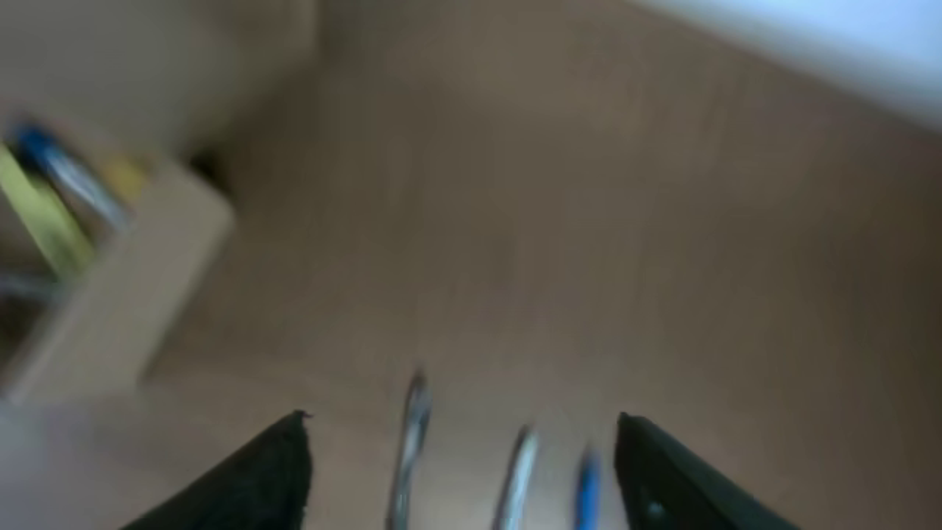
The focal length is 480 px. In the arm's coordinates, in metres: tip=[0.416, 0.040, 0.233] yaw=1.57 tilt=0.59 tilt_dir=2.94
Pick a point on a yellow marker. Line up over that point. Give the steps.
Yellow marker: pixel (66, 249)
Going straight down, the gripper lands at: (422, 363)
Offset right in the picture ≈ -0.228 m
Offset up in the picture ≈ 0.072 m
Picture right, in the arm's axes = (cos(yaw), sin(yaw)) = (cos(1.57), sin(1.57)) = (0.001, 1.000)
Picture up, in the arm's axes = (-sin(yaw), cos(yaw)) = (-1.000, 0.001)
Move = offset right · picture right + offset up · picture up = -0.228 · (0.001, 1.000) + 0.072 · (-1.000, 0.001) = (-0.072, -0.228) m
Target = tip + move = (0.416, 0.040) + (-0.072, -0.228) = (0.344, -0.188) m
Length of the move = √((-0.072)² + (-0.228)²) = 0.239 m
Lined up before moving (within 0.02 m)? 0.239 ≥ 0.02, so no
